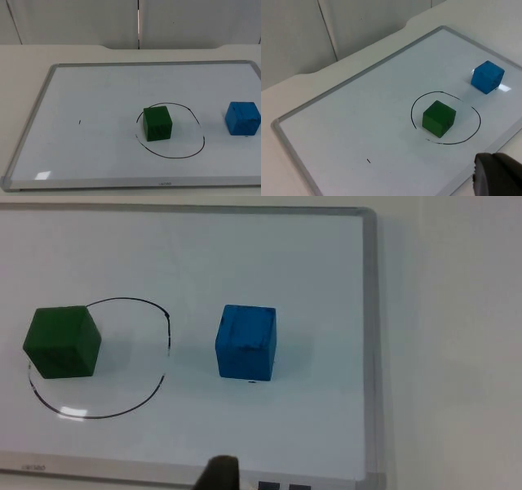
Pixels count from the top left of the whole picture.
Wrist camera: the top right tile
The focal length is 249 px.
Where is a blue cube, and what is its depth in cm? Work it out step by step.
Pixel: (488, 76)
Edge pixels: (473, 69), (499, 85)
Size in pixels = sqrt((499 - 473)^2 + (85 - 69)^2) = 31 px
True size ≈ 7.6 cm
Depth = focal length * true size / size in pixels = 249 * 7.6 / 31 = 61.0 cm
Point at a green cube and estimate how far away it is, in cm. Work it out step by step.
Pixel: (438, 119)
Edge pixels: (429, 131), (447, 105)
Size in pixels = sqrt((447 - 429)^2 + (131 - 105)^2) = 32 px
True size ≈ 6.5 cm
Depth = focal length * true size / size in pixels = 249 * 6.5 / 32 = 50.6 cm
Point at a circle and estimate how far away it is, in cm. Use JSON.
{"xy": [475, 130], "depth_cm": 53.9}
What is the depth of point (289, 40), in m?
0.65
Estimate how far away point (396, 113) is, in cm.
58.5
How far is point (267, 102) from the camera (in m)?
0.64
